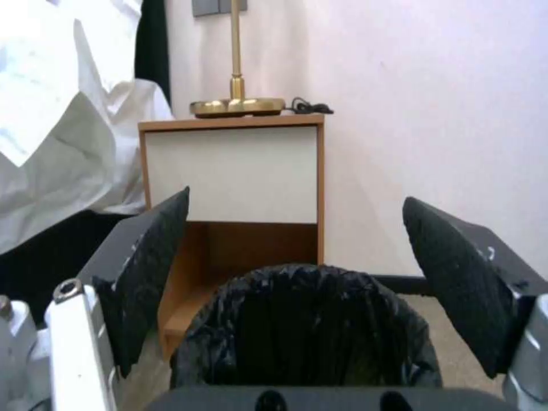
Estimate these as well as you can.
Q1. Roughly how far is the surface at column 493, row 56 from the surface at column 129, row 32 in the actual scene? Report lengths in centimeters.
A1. ~88 cm

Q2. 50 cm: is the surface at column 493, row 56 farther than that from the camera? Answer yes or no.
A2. yes

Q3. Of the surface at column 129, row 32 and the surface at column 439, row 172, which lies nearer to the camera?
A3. That's the surface at column 129, row 32.

